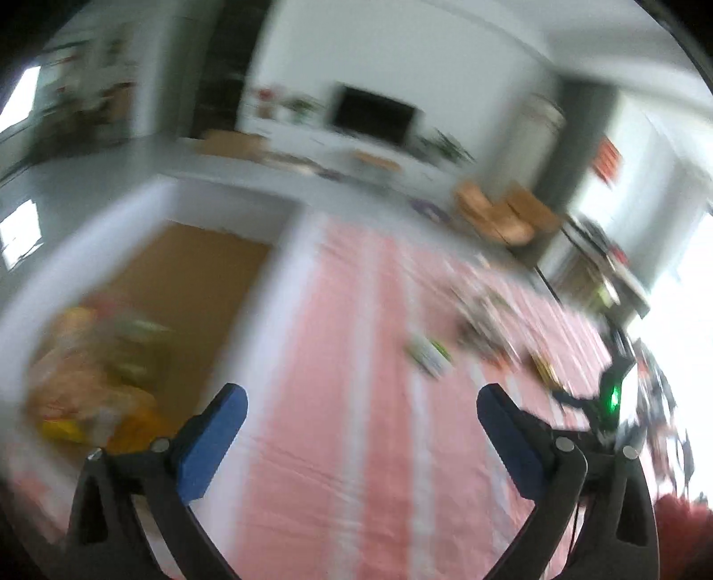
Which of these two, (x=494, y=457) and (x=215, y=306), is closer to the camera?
(x=494, y=457)

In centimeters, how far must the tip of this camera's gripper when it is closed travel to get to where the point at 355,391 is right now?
18.1

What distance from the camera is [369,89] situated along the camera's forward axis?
78.89 inches

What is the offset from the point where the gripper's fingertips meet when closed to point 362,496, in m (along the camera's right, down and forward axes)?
(0.003, 0.141, 0.084)

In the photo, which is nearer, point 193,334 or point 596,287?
point 193,334

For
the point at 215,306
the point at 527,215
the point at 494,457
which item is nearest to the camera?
the point at 494,457

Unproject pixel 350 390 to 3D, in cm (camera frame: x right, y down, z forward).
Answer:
(-1.0, 9.3, 30.1)

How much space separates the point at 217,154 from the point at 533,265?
3.133 m

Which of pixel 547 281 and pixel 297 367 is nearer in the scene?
pixel 297 367

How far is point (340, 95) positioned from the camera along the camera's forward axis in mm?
2051

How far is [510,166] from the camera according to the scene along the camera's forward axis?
2.153 metres

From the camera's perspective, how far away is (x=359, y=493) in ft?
0.708

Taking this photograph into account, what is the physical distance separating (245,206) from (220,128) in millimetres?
2723

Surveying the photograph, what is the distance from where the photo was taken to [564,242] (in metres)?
1.832

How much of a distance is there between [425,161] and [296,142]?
4.170 feet

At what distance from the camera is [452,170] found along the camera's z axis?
239.6cm

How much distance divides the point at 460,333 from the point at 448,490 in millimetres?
264

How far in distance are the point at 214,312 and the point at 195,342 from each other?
0.056 m

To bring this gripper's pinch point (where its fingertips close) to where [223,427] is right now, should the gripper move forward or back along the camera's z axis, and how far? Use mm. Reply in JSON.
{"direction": "back", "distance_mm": 49}

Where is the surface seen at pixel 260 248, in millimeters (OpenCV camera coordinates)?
(-177, -106, 462)

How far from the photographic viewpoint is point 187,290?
0.337 meters

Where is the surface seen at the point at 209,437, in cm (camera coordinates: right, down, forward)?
(-4.7, 4.1, 7.1)

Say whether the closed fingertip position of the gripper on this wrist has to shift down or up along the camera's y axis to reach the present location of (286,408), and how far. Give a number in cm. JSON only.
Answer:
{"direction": "down", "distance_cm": 6.7}

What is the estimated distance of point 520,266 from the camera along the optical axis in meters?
2.251

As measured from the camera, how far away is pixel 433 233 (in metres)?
2.024

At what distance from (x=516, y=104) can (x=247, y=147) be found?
2654mm

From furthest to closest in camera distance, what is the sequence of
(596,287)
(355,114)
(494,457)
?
(355,114) > (596,287) > (494,457)
